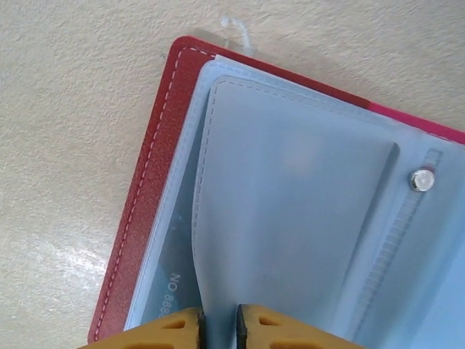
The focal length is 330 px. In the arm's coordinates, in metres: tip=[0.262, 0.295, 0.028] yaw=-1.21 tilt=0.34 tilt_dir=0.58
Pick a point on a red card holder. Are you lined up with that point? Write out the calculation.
Red card holder: at (134, 229)
Spot straight below the gripper: (224, 312)
Gap right in the image ≈ -0.030 m
Gap up in the image ≈ 0.023 m
Image right, in the arm's axes = (cos(yaw), sin(yaw)) = (cos(-1.21), sin(-1.21)) = (0.353, -0.936)
Image up, in the arm's axes = (-sin(yaw), cos(yaw)) = (0.936, 0.353)
Move = gap right × image right + gap up × image up = -0.030 × (0.353, -0.936) + 0.023 × (0.936, 0.353) = (0.011, 0.036) m
Target = tip + move = (0.262, 0.295) + (0.011, 0.036) = (0.273, 0.331) m
Length of the move = √(0.011² + 0.036²) = 0.038 m
Lined up (within 0.02 m)? 0.038 ≥ 0.02, so no
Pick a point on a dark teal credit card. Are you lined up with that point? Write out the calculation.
Dark teal credit card: at (165, 274)
Spot straight below the gripper: (224, 312)
Gap right in the image ≈ -0.019 m
Gap up in the image ≈ 0.009 m
Image right, in the arm's axes = (cos(yaw), sin(yaw)) = (cos(-1.21), sin(-1.21)) = (0.353, -0.936)
Image up, in the arm's axes = (-sin(yaw), cos(yaw)) = (0.936, 0.353)
Move = gap right × image right + gap up × image up = -0.019 × (0.353, -0.936) + 0.009 × (0.936, 0.353) = (0.002, 0.021) m
Target = tip + move = (0.262, 0.295) + (0.002, 0.021) = (0.264, 0.316) m
Length of the move = √(0.002² + 0.021²) = 0.021 m
Lined up (within 0.02 m)? 0.021 ≥ 0.02, so no
